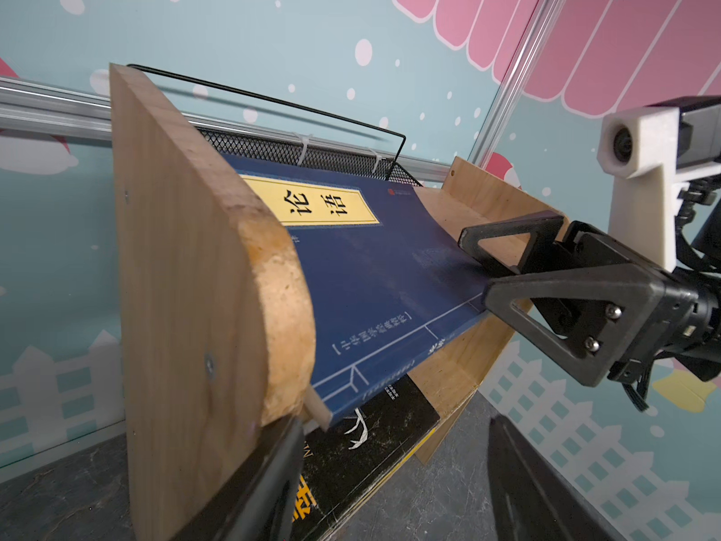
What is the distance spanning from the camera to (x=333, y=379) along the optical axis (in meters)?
0.110

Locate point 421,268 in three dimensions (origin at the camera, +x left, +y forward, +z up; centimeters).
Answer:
(-4.1, 19.4, 0.2)

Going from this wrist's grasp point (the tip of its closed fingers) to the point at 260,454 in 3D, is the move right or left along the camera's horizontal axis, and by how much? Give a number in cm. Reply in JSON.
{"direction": "left", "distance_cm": 3.3}

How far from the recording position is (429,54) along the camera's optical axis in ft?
1.624

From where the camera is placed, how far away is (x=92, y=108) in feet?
0.926

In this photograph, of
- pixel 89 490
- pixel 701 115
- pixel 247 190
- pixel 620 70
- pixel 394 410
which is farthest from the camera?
pixel 620 70

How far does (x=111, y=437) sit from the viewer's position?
0.492 meters

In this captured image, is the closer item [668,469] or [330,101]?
[330,101]

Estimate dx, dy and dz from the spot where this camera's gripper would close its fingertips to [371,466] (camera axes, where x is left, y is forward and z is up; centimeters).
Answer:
(-0.1, 16.8, -10.8)

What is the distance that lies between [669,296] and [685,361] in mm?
106

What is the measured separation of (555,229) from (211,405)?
9.18 inches

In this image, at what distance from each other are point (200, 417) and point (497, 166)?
0.757 metres

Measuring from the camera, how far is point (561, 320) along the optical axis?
0.200m

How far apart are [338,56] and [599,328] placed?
431 millimetres

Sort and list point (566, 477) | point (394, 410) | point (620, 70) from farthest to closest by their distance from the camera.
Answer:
point (566, 477)
point (620, 70)
point (394, 410)

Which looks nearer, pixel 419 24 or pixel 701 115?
pixel 701 115

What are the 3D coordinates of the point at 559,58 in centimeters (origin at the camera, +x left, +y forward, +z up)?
(-41.6, 57.8, 41.4)

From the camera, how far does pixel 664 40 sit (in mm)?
456

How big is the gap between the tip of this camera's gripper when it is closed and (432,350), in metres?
0.055

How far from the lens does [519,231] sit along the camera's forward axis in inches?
8.36

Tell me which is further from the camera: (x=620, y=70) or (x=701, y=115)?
(x=620, y=70)

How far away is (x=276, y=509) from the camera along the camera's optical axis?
3.27 inches

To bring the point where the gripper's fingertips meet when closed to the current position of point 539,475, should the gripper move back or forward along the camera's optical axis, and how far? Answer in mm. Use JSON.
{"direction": "back", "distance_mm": 29}

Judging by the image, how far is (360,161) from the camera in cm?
48.1

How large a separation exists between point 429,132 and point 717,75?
1.533 feet

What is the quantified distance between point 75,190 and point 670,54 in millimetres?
868

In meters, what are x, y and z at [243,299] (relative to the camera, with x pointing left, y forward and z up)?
(0.032, 0.089, -0.007)
